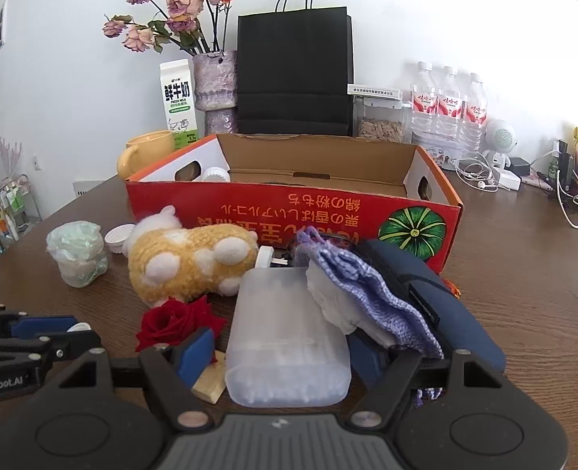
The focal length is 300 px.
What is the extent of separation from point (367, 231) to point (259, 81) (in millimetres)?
513

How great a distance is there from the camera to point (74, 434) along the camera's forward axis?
3.7cm

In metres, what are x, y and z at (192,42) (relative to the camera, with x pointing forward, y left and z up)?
(0.572, 0.223, 0.470)

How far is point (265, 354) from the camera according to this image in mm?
104

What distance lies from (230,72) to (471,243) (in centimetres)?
60.3

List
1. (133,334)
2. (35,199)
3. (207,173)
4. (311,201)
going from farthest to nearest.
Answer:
(35,199) → (207,173) → (311,201) → (133,334)

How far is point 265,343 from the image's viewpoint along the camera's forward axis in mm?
109

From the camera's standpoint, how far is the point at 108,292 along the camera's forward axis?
234 millimetres

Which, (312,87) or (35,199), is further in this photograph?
(35,199)

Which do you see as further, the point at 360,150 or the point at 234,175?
the point at 234,175

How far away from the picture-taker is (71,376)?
0.06m

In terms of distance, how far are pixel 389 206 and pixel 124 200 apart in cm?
40.9

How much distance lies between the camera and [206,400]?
0.15m

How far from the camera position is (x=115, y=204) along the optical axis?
1.363 ft

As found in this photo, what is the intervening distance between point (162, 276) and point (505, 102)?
781 millimetres

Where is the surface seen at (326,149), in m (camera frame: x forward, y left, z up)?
(0.435, -0.057, 0.130)

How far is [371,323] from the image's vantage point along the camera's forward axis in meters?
0.11

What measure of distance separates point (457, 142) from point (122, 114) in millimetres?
1014

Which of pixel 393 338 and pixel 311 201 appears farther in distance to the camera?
pixel 311 201

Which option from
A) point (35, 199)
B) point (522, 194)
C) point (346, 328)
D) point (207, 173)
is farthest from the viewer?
point (35, 199)

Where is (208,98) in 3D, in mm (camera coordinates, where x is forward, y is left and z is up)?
(629, 186, 326)

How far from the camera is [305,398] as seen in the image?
96mm

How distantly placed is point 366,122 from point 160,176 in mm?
424
